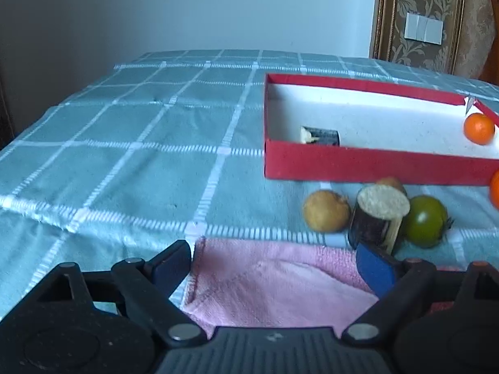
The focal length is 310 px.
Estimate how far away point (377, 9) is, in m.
0.802
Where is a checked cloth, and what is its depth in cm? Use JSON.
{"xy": [120, 157], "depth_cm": 25.9}
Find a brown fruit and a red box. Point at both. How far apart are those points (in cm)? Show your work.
Brown fruit: pixel (326, 210), depth: about 18.6 cm
Red box: pixel (365, 163), depth: about 22.8 cm
Gap in the image plane: about 4.8 cm
Depth gap = 22.8 - 18.6 = 4.2 cm
Distance = sqrt(gap in the image plane^2 + depth gap^2) = sqrt(4.8^2 + 4.2^2) = 6.4 cm
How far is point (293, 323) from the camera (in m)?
0.124
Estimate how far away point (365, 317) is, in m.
0.066
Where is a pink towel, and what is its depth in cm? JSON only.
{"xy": [283, 288], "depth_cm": 14.1}
